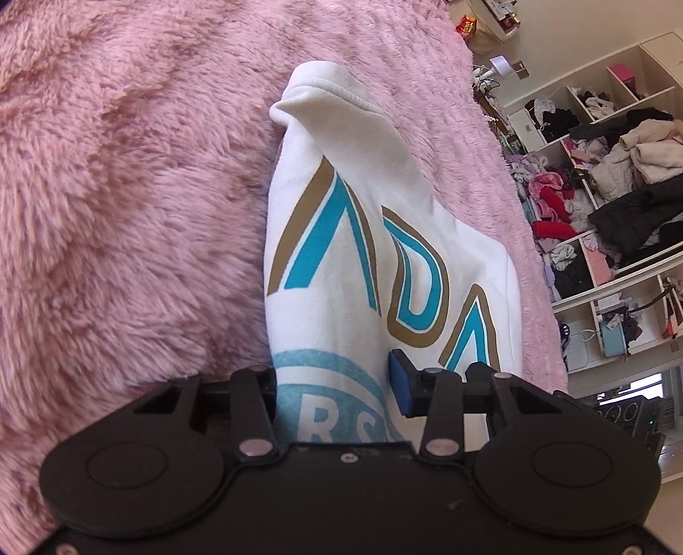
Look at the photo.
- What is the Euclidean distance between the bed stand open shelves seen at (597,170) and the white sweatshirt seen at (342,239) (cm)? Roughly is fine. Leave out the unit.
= 218
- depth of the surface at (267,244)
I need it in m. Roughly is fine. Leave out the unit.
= 0.12
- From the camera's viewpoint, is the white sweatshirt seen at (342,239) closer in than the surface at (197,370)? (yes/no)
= No
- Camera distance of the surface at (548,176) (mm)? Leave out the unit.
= 1824
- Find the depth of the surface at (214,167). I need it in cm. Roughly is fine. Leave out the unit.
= 13
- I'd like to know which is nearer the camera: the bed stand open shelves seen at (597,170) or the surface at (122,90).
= surface at (122,90)
